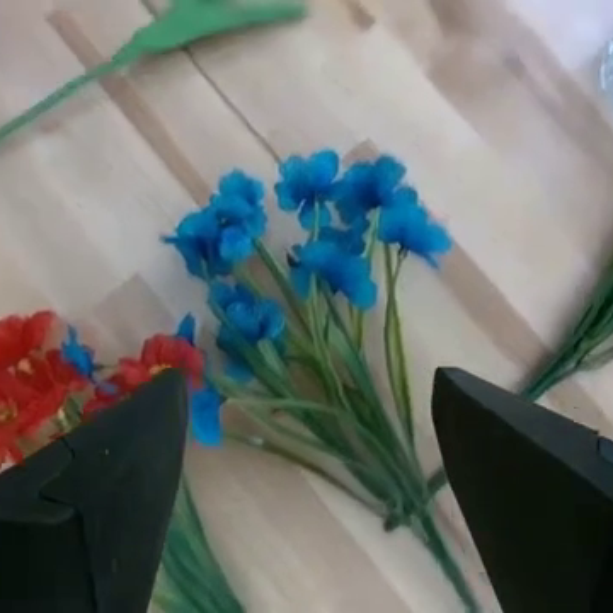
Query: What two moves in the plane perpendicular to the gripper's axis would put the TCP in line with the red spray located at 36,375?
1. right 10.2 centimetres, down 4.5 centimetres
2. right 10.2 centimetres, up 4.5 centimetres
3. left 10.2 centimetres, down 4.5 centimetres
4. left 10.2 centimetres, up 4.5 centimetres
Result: 3
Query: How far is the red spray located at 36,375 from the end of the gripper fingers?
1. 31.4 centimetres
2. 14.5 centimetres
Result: 2
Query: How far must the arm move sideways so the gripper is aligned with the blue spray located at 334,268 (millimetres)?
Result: Right 14 millimetres.
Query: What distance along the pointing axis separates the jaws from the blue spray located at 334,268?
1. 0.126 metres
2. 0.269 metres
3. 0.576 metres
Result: 1
